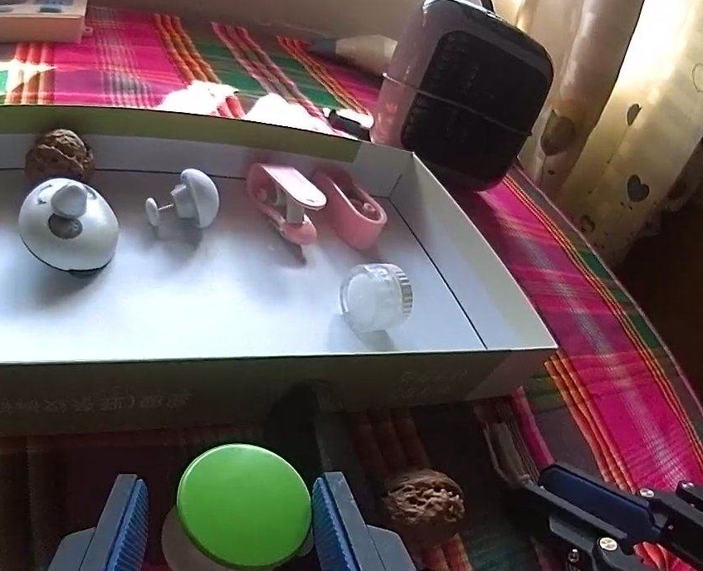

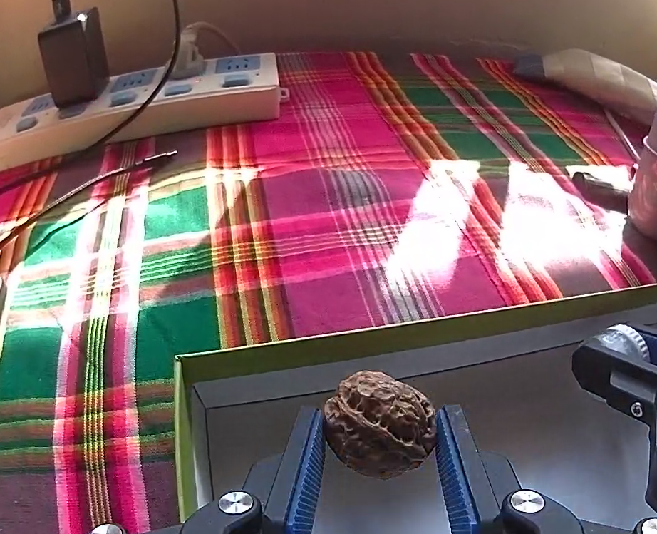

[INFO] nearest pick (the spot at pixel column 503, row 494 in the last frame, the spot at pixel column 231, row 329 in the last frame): the spot at pixel column 503, row 494 in the last frame
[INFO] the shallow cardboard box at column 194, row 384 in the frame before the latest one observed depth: 12.8 cm
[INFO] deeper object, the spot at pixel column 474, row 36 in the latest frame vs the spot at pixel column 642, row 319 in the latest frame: the spot at pixel column 474, row 36 in the latest frame
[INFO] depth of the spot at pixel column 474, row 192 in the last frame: 24.3 cm
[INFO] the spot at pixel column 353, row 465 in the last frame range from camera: 10.9 cm
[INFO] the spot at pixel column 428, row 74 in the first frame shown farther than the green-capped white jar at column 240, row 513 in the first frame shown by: 21.0 cm
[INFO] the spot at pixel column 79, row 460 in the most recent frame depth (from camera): 13.3 cm
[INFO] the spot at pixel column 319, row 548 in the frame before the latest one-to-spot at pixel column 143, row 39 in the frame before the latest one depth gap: 28.9 cm
